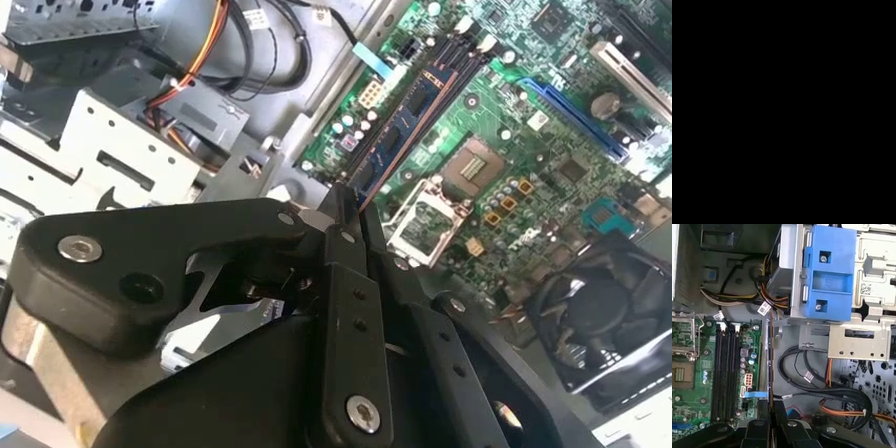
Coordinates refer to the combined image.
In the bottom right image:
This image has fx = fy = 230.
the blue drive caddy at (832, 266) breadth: 4.4 centimeters
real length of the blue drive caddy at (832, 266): 8.2 centimeters
